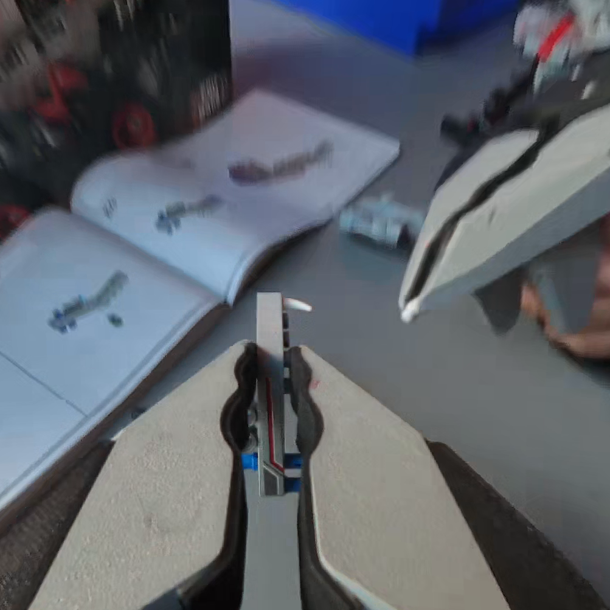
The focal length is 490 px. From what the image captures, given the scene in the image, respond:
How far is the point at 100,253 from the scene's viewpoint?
0.269m

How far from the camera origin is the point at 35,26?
9.87 inches

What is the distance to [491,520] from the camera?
0.247 ft

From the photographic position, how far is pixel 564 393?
0.240m

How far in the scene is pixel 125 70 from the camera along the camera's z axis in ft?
0.999

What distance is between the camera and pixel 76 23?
26.8 centimetres

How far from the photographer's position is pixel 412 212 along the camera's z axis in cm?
30.0

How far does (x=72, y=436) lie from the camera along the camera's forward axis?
0.645 feet

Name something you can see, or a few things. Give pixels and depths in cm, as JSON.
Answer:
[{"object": "grey beam", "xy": [271, 399], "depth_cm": 14.0}]
